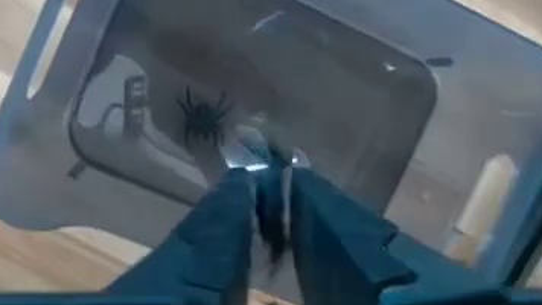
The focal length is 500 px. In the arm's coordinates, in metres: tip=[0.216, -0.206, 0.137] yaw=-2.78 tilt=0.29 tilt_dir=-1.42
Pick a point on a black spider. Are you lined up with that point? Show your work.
Black spider: at (206, 112)
Spot straight below the gripper: (230, 118)
Gap right in the picture ≈ -0.013 m
Gap up in the picture ≈ 0.003 m
Picture right, in the arm's axes = (cos(yaw), sin(yaw)) = (cos(-2.78), sin(-2.78)) = (-0.935, -0.354)
Picture up, in the arm's axes = (-sin(yaw), cos(yaw)) = (0.354, -0.935)
Move = gap right * picture right + gap up * picture up = -0.013 * (-0.935, -0.354) + 0.003 * (0.354, -0.935) = (0.013, 0.002) m
Goal = tip + move = (0.216, -0.206) + (0.013, 0.002) = (0.229, -0.204) m
Distance to move = sqrt(0.013^2 + 0.002^2) = 0.013 m
Lined up (within 0.02 m)? 0.013 < 0.02, so yes
